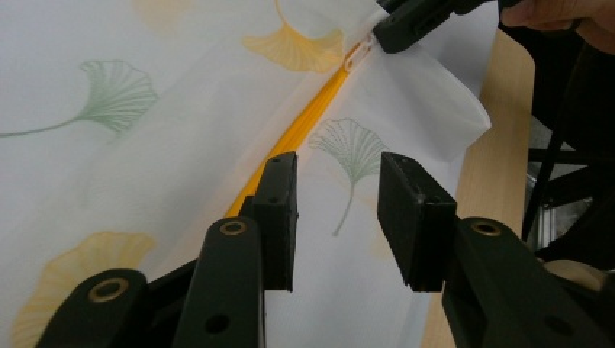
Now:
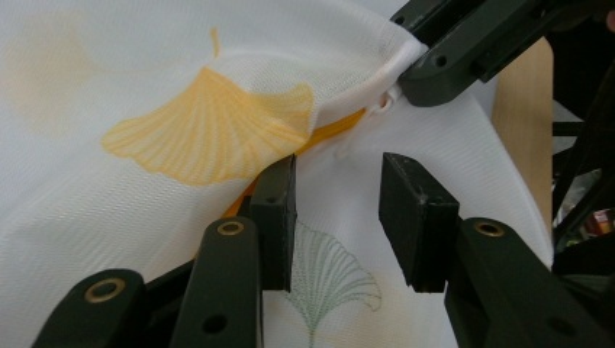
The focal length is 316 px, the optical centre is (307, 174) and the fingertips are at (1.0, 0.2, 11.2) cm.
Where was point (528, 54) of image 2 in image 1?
[513, 58]
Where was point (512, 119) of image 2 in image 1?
[498, 107]
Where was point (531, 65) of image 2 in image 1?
[516, 70]
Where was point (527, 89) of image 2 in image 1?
[511, 88]
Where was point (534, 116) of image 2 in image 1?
[516, 108]
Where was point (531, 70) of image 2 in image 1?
[516, 74]
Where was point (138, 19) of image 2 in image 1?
out of view
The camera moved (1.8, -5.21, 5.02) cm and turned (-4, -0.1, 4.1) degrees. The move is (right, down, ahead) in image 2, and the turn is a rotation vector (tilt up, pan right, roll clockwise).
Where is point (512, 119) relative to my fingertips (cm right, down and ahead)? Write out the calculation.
Same point in image 1: (498, 107)
Lens distortion: small
Corrected for the turn = (498, 107) rotated by (4, 0.1, -4.1) degrees = (496, 70)
Disparity in y = 70 − 119 = -49 px
Pixels from centre = 70 − 174 = -104 px
Depth = (focal length × move down − pixels from centre × move ahead) ÷ disparity = (316 × (-5.21) − (-104) × 5.02) ÷ (-49) = (-1646.36 − (-522.08)) ÷ (-49) = -1124.28 ÷ (-49) = 22.9 cm
Right of the camera = (x − centre x) × depth ÷ focal length = (512 − 307) × 22.9 ÷ 316 = 14.9 cm
Down from the camera = (y − centre y) × depth ÷ focal length = (119 − 174) × 22.9 ÷ 316 = -4.0 cm
Offset = (right, down, depth) − fingertips = (14.9, -4.0, 22.9) − (1.0, 0.2, 11.2) = (13.9, -4.2, 11.7) cm
Is that point where the fingertips would close? no
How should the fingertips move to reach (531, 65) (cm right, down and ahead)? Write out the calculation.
Same point in image 1: (516, 70)
Lens distortion: small
Corrected for the turn = (516, 70) rotated by (4, 0.1, -4.1) degrees = (514, 29)
Disparity in y = 29 − 65 = -36 px
Pixels from centre = 29 − 174 = -145 px
Depth = (focal length × move down − pixels from centre × move ahead) ÷ disparity = (316 × (-5.21) − (-145) × 5.02) ÷ (-36) = (-1646.36 − (-727.9)) ÷ (-36) = -918.46 ÷ (-36) = 25.5 cm
Right of the camera ≈ 18.3 cm
Down from the camera ≈ -8.9 cm
Offset = (right, down, depth) − fingertips = (18.3, -8.9, 25.5) − (1.0, 0.2, 11.2) = (17.3, -9.1, 14.3) cm
Is that point where the fingertips would close? no
